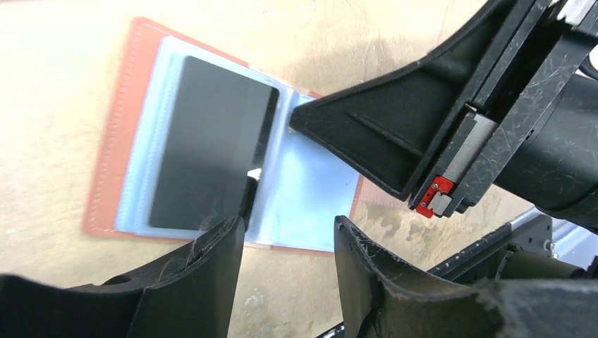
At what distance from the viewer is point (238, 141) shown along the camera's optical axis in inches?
6.93

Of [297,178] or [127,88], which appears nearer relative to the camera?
[127,88]

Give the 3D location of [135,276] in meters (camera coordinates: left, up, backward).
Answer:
(0.041, -0.026, -0.074)

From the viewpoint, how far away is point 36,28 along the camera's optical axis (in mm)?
128

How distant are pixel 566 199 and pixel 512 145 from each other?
0.123 ft

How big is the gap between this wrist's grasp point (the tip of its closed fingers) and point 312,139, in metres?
0.052

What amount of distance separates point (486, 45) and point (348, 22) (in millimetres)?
104

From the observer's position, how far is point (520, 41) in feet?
0.361

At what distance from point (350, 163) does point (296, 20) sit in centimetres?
9.5

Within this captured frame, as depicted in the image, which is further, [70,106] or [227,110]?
[227,110]

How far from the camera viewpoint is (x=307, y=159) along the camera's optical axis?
200mm

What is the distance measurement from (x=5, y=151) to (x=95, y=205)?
0.040 m

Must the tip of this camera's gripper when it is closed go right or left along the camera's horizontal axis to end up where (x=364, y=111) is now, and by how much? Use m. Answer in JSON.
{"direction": "right", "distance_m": 0.039}

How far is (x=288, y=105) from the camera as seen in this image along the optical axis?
0.188 m

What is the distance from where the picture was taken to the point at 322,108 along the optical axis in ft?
0.543

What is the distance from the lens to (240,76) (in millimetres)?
172

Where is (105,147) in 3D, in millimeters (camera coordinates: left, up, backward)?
(96, 12, -145)

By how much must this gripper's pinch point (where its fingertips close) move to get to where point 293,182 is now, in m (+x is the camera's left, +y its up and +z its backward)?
(-0.001, 0.018, -0.049)

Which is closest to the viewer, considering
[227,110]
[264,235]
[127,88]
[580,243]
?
[127,88]

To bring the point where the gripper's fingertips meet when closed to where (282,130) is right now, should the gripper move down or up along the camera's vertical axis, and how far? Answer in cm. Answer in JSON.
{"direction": "up", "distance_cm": 5.1}

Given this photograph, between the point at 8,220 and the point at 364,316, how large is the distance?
0.155 meters

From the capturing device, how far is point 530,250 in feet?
1.127

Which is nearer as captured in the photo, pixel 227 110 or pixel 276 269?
pixel 227 110

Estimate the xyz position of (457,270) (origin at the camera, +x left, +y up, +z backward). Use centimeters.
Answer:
(-14.8, -9.5, -28.9)

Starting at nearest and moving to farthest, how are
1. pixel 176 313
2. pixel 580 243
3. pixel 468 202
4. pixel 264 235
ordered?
pixel 176 313 < pixel 468 202 < pixel 264 235 < pixel 580 243

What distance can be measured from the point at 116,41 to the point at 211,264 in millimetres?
118

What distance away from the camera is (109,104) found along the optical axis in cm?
14.3
